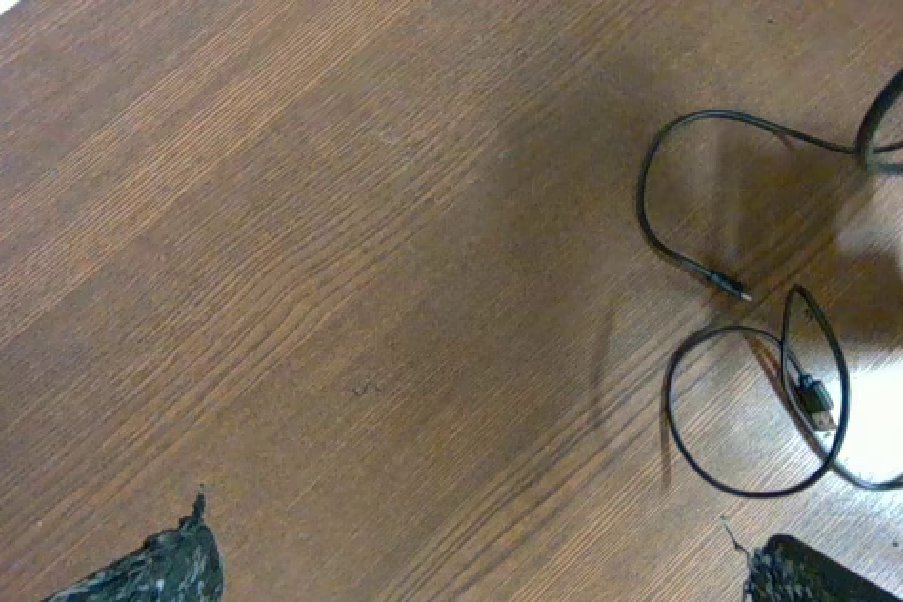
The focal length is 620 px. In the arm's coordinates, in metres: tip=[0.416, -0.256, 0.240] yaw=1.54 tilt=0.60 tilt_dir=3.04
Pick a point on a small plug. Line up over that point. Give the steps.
Small plug: pixel (810, 389)
Going straight down, the gripper lands at: (473, 467)
Offset right in the picture: about 0.191 m
Offset up in the picture: about 0.045 m
Picture right, in the arm's axes = (cos(yaw), sin(yaw)) = (cos(1.54), sin(1.54)) = (0.031, 1.000)
Picture up, in the arm's axes = (-sin(yaw), cos(yaw)) = (-1.000, 0.031)
Move = offset right * picture right + offset up * picture up = 0.191 * (0.031, 1.000) + 0.045 * (-1.000, 0.031) = (-0.039, 0.192) m
Goal = tip + move = (0.416, -0.256) + (-0.039, 0.192) = (0.377, -0.064) m
Distance to move = sqrt((-0.039)^2 + 0.192^2) = 0.196 m
Lined up to begin with (within 0.02 m)? 0.196 >= 0.02, so no
